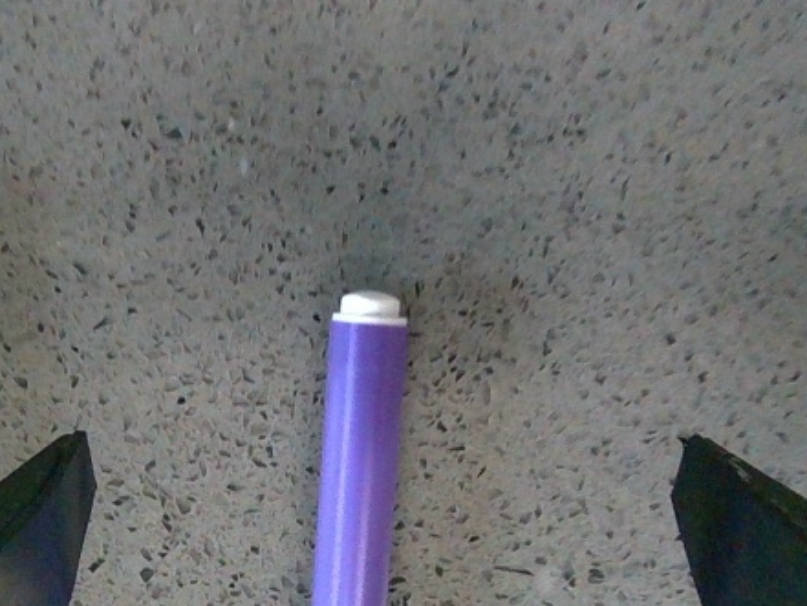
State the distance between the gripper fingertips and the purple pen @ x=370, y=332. ~4.2 cm
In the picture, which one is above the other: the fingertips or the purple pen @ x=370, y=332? the purple pen @ x=370, y=332
